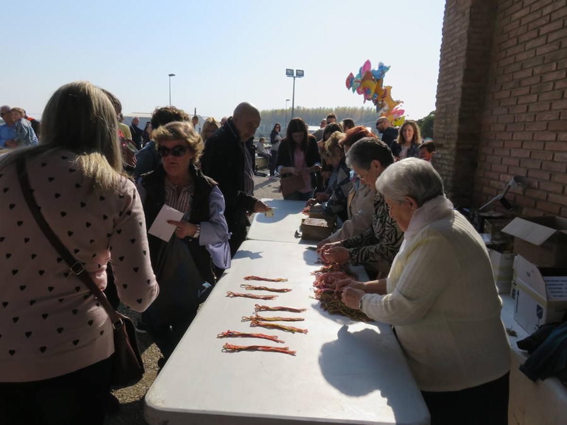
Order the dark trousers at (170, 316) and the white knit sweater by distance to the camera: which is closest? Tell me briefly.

Closer: the white knit sweater

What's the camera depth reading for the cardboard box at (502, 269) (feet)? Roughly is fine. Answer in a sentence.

The camera is 8 feet from the cardboard box at (502, 269).

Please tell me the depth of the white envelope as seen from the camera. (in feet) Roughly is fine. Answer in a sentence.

The white envelope sits about 7 feet away.

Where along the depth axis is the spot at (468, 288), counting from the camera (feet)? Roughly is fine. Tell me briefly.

Somewhere near 6 feet.

